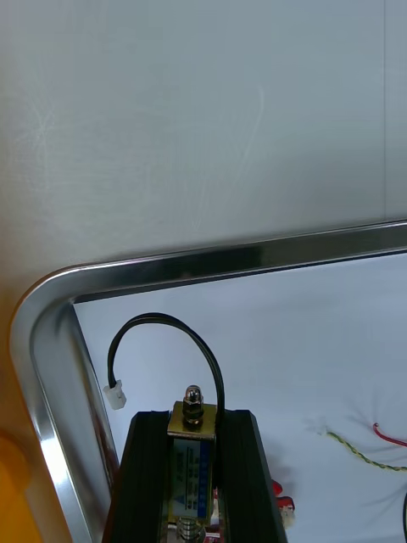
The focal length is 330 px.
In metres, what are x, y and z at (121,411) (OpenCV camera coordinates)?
(-0.041, 0.082, 0.183)

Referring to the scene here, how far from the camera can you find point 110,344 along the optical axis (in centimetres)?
17.0

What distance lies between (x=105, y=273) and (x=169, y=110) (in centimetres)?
7.6

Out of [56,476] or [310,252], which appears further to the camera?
[56,476]

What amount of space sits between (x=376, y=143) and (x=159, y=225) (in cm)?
10.8

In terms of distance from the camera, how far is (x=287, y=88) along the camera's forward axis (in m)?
0.145

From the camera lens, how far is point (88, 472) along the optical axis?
175mm

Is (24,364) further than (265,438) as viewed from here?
No

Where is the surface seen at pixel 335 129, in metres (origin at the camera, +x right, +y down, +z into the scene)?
(0.064, -0.061, 0.151)

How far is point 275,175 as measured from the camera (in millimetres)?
155

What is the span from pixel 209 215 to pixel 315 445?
0.153 m

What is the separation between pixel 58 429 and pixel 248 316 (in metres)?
0.106

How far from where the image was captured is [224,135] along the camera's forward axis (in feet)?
0.488

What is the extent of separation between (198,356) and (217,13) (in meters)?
0.158

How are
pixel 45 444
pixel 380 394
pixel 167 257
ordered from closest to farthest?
pixel 167 257 → pixel 45 444 → pixel 380 394

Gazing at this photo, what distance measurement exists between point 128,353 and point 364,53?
0.178m

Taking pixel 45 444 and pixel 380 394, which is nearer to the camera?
pixel 45 444

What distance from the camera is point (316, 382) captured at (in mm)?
186

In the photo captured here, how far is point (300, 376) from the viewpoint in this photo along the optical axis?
18.4 cm

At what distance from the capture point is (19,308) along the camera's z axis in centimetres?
13.6

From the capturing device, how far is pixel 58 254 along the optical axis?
0.160 meters

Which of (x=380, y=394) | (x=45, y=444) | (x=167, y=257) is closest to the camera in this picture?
(x=167, y=257)

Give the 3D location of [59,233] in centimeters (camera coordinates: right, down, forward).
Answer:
(-6.4, -1.4, 15.7)
